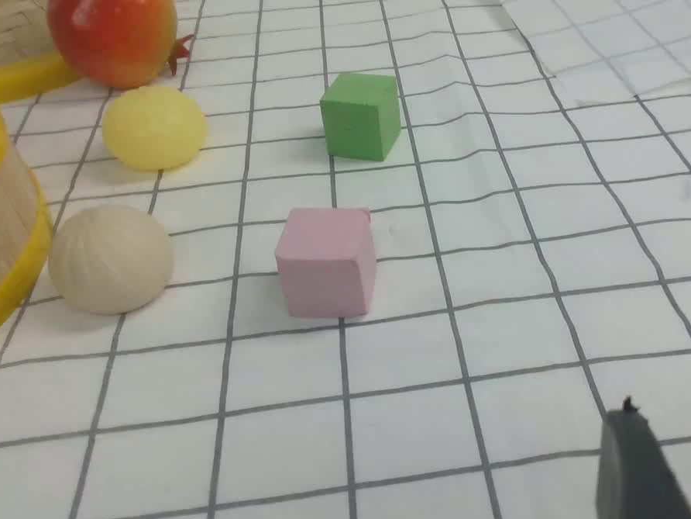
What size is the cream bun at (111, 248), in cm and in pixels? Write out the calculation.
True size ≈ 4.8 cm
Opposite edges: (111, 204), (111, 314)
Size in pixels = 314 − 204 = 110 px
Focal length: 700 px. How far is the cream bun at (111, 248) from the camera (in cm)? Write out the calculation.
Depth = focal length × true size ÷ size in pixels = 700 × 4.8 ÷ 110 = 30.5 cm
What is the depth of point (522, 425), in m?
0.255
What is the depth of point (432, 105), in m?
0.432
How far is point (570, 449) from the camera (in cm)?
24.7
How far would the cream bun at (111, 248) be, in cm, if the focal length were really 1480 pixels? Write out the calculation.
Depth = focal length × true size ÷ size in pixels = 1480 × 4.8 ÷ 110 = 64.6 cm
